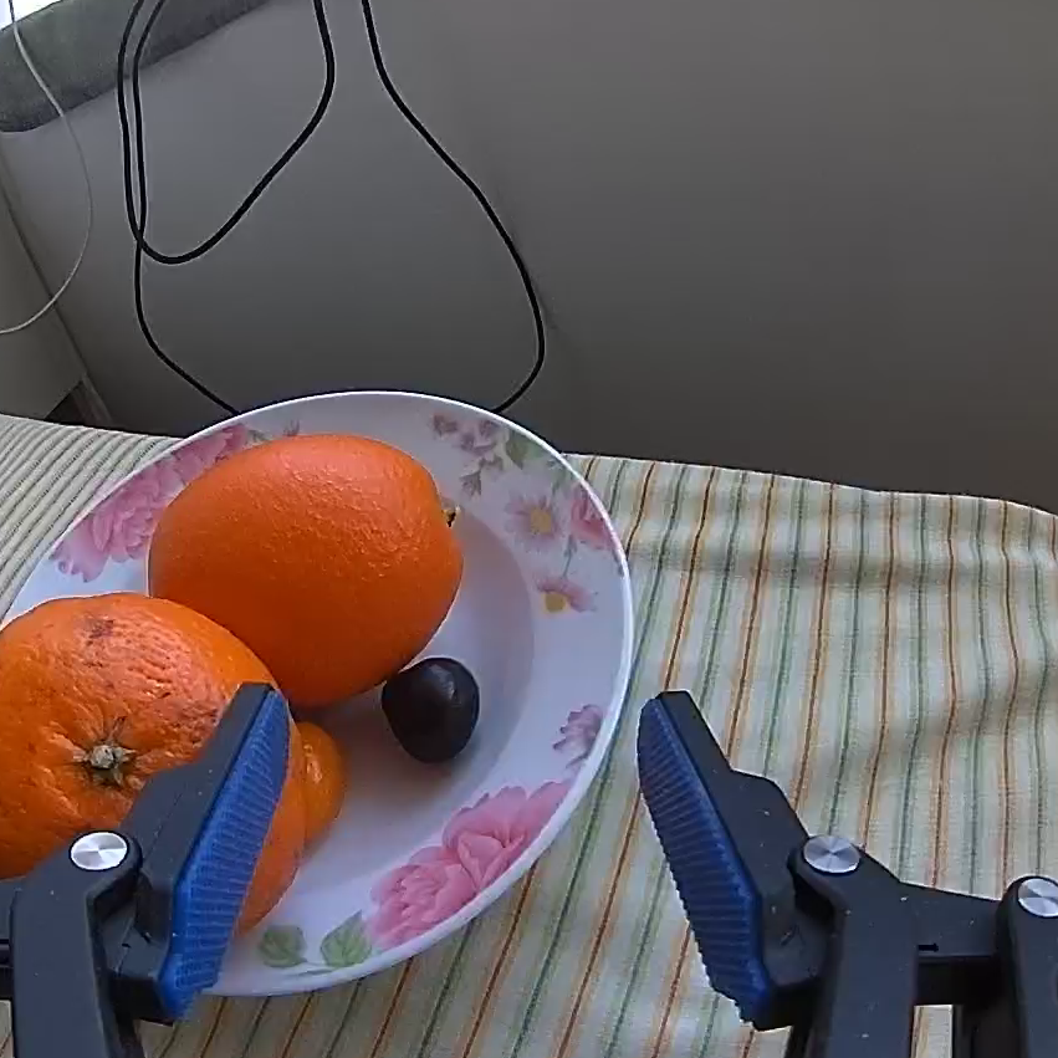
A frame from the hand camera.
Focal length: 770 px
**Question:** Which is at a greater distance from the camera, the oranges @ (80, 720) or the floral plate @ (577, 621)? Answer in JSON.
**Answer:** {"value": "floral plate"}

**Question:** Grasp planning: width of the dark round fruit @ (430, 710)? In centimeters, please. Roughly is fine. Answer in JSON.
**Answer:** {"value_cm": 2}

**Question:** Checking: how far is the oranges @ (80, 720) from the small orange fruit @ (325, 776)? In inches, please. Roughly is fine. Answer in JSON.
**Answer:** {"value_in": 2}

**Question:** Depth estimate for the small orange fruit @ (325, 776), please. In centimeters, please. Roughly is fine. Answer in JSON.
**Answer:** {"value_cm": 15}

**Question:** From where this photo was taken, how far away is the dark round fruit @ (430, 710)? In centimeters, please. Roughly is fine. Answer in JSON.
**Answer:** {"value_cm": 17}

